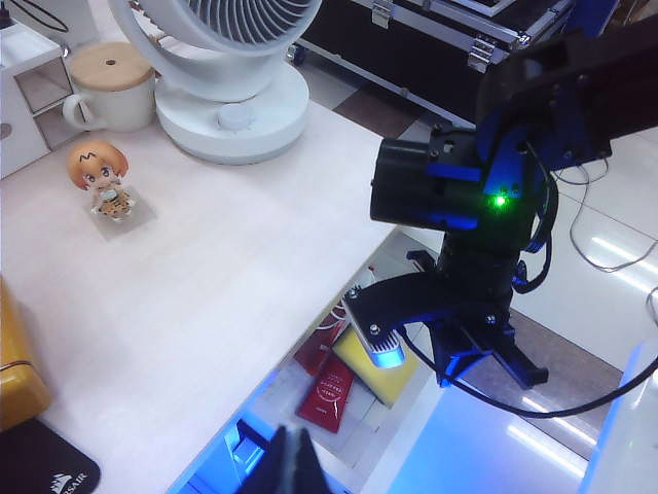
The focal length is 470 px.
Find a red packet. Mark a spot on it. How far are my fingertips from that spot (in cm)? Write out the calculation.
Where the fingertips would meet: pixel (292, 435), depth ~ 9.5 cm
Red packet: pixel (327, 395), depth ~ 59.1 cm
Ahead = object depth - fingertip depth = 59.1 - 9.5 = 49.6 cm
Right of the fingertips ~ -0.4 cm
Down from the fingertips ~ 14.8 cm
Distance = sqrt(ahead**2 + right**2 + down**2) = sqrt(49.6**2 + (-0.4)**2 + 14.8**2) = 51.8 cm
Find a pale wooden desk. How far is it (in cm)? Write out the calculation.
Pixel: (226, 269)
Opposite edges: (30, 327), (344, 284)
Apparent size = sqrt((344 - 30)**2 + (327 - 284)**2) = 317 px
Actual size ~ 31.6 cm
Distance = focal length * actual size / apparent size = 470 * 31.6 / 317 = 46.9 cm
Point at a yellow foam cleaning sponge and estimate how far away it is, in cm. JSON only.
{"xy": [382, 377], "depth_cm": 59.3}
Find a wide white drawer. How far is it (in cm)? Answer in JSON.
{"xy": [405, 442], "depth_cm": 44.7}
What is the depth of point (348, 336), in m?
0.605
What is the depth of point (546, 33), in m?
1.660
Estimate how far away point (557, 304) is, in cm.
147.6
